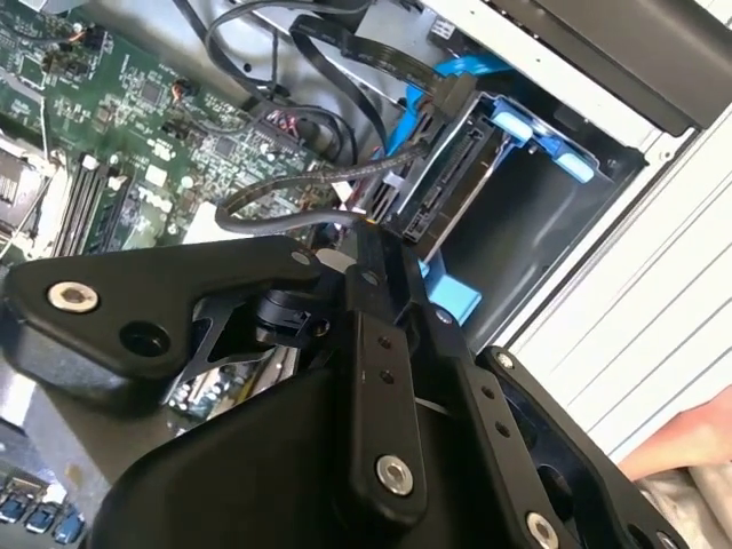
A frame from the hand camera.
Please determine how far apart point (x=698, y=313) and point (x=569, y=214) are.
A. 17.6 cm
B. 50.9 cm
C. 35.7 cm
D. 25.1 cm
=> D.
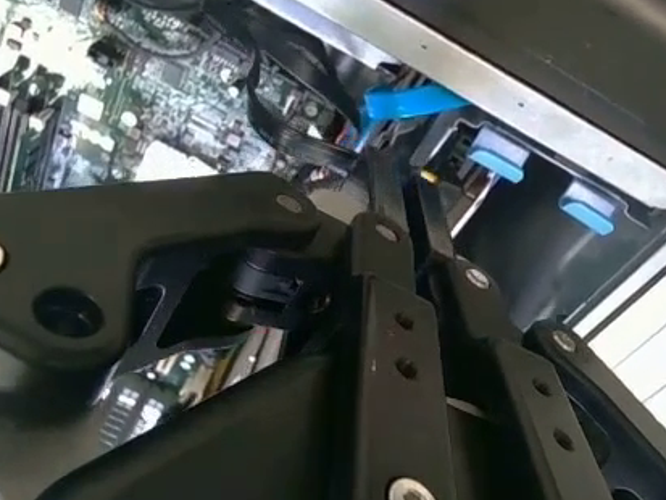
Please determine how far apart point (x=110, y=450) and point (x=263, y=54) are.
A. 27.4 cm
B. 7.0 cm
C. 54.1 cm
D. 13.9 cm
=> A.
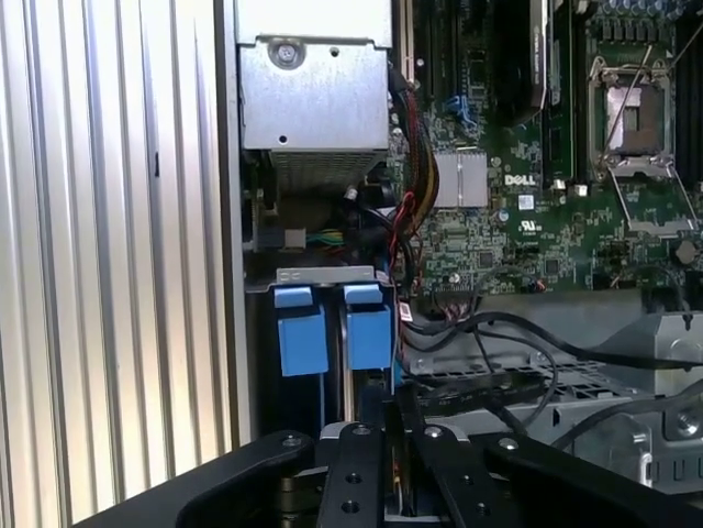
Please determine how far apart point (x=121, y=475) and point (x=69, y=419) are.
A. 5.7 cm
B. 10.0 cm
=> A.
